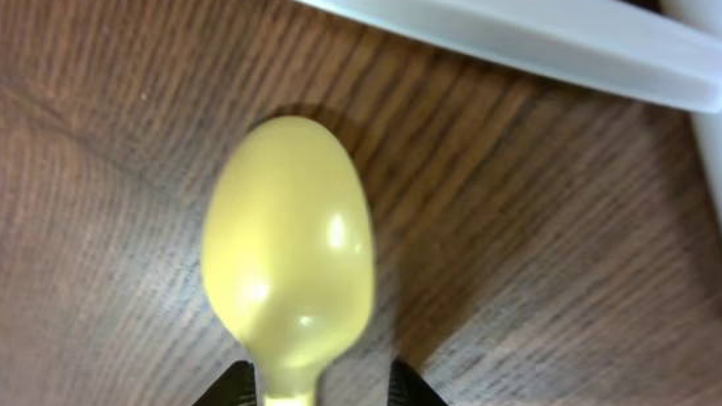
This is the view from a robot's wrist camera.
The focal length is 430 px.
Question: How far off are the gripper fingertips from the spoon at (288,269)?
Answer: 0.035 m

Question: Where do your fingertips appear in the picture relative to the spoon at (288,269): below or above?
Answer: below

